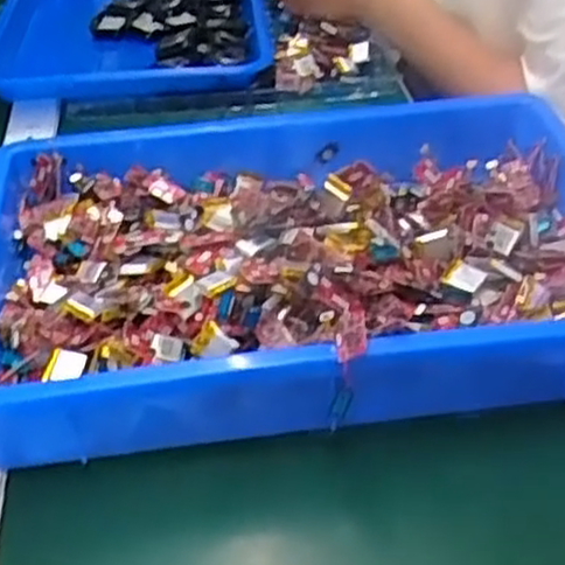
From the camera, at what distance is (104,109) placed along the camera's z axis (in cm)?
74.7

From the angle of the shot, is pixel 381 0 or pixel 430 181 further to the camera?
pixel 381 0

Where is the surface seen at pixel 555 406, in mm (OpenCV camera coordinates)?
(141, 64, 461)

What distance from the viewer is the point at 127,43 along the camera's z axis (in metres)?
0.826

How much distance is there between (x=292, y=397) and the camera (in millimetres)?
432

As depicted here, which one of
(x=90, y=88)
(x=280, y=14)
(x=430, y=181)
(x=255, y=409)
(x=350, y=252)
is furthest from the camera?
(x=280, y=14)

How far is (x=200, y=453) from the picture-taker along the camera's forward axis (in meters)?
0.456

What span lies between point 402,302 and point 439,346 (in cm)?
5.0

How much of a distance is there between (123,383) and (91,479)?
0.071 m

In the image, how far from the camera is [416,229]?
52.7 centimetres

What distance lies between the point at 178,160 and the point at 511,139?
22.8 cm

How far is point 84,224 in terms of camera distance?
1.801 feet

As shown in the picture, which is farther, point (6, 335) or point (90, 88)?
point (90, 88)

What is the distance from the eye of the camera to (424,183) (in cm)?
58.9

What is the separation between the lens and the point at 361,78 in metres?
0.757

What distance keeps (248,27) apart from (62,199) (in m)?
0.286

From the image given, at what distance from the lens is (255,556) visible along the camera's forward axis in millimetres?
411

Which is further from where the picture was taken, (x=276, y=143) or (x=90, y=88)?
(x=90, y=88)

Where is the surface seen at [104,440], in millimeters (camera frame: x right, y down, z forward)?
(-88, 78, 441)

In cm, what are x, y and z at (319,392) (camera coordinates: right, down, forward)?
(1.8, 5.3, 43.1)

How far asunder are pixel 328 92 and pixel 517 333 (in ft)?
1.267

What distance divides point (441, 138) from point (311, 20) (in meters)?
0.258

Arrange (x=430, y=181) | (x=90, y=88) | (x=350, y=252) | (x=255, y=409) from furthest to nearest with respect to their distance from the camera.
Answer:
(x=90, y=88) > (x=430, y=181) > (x=350, y=252) > (x=255, y=409)
